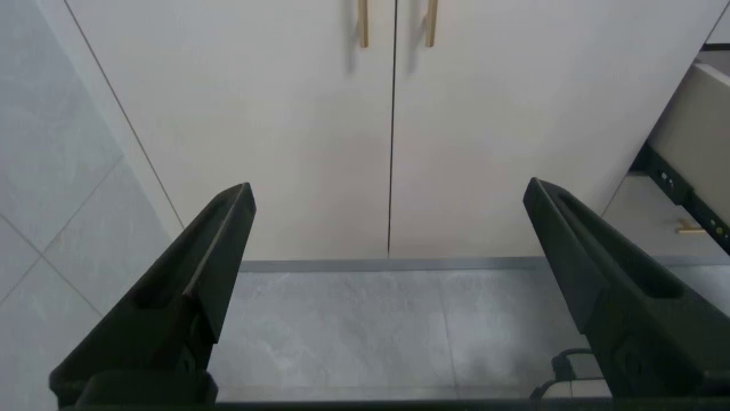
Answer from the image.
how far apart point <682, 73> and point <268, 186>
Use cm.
62.7 centimeters
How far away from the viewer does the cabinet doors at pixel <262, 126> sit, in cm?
54.2 centimeters
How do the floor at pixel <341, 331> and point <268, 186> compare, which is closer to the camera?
point <268, 186>
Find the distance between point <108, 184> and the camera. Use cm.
56.5 centimeters
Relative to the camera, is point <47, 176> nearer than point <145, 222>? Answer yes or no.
yes
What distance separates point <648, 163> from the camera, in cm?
59.8 centimeters
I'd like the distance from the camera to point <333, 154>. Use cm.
58.1 centimeters
